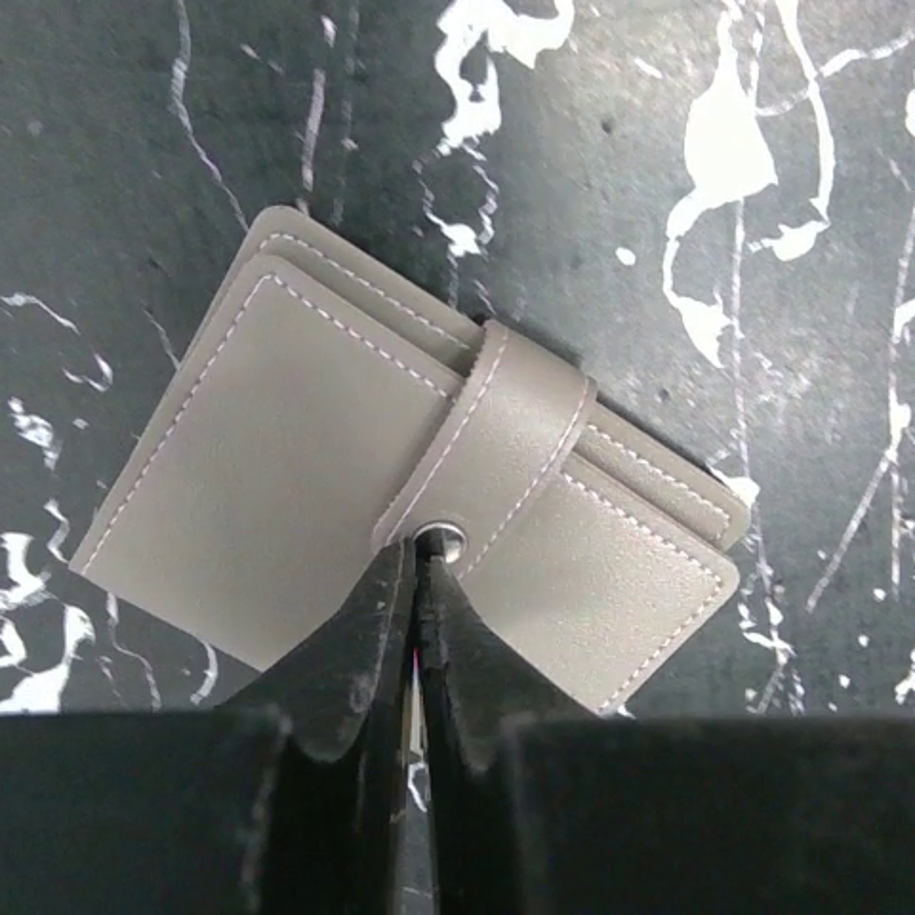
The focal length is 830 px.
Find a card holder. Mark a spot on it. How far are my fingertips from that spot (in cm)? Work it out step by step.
Where the fingertips would meet: pixel (412, 564), depth ≈ 14.9 cm
Card holder: pixel (365, 420), depth ≈ 14.1 cm
Ahead = object depth − fingertip depth = 14.1 − 14.9 = -0.8 cm
Right of the fingertips ≈ -0.8 cm
Down from the fingertips ≈ -2.5 cm
Distance = √(ahead² + right² + down²) = √((-0.8)² + (-0.8)² + (-2.5)²) = 2.7 cm
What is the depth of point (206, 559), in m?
0.154
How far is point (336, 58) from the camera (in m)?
0.131
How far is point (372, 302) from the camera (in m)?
0.137
